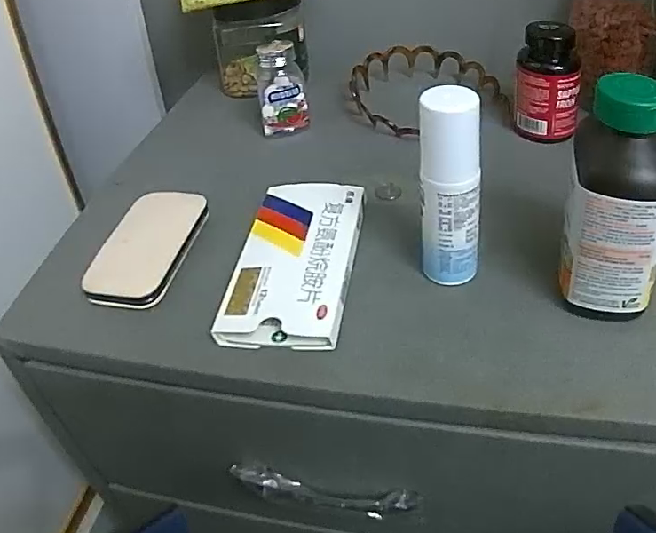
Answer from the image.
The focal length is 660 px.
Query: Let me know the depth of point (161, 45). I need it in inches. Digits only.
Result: 30.5
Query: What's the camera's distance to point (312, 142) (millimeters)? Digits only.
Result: 570
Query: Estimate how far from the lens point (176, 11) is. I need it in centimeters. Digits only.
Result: 73.8
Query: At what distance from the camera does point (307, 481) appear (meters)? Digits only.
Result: 0.443
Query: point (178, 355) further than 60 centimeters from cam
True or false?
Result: False
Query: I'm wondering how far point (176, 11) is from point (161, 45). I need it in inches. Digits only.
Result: 2.1
